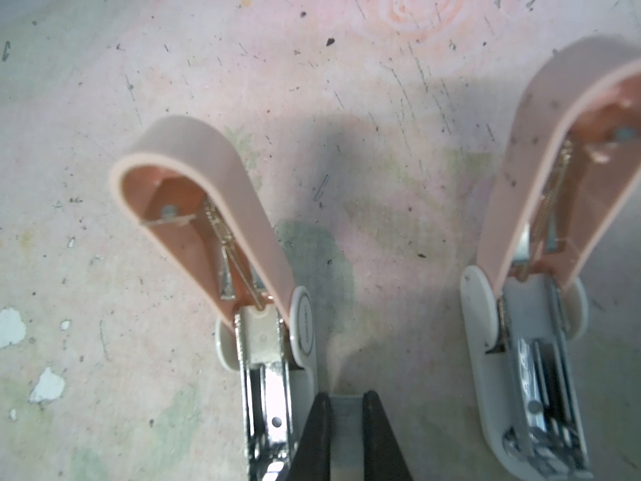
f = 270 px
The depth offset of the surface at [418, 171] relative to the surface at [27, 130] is -5 centimeters.
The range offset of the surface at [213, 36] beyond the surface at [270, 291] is 7 centimeters.
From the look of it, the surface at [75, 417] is 12 centimeters from the camera.
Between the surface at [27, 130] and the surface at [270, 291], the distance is 18 centimeters.
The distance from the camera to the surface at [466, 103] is 11 centimeters.
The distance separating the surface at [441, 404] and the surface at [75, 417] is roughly 15 centimeters.
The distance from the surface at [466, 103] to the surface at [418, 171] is 4 centimeters.
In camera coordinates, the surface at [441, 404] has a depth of 9 centimeters.
